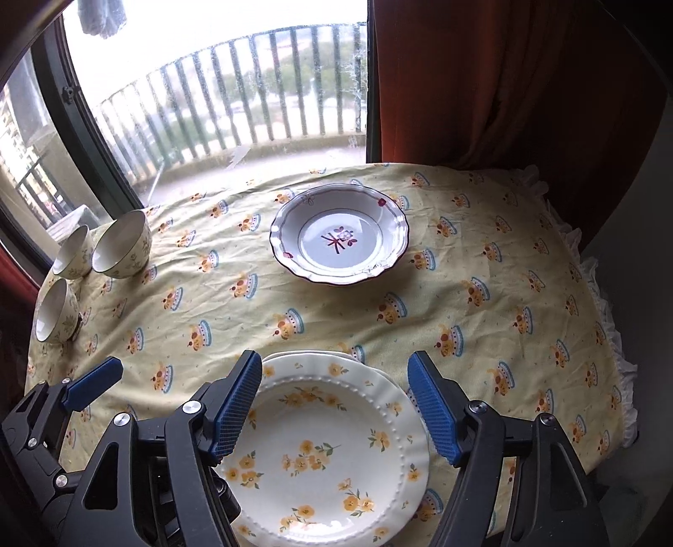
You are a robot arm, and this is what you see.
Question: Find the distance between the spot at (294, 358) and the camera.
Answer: about 9.2 inches

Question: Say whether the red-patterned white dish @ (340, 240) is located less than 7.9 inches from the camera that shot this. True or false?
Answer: false

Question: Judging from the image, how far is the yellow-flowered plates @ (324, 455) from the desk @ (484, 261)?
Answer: about 12.5 inches

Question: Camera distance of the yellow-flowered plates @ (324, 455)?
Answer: about 8.0 inches

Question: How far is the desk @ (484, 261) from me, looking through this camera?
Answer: about 12.8 inches

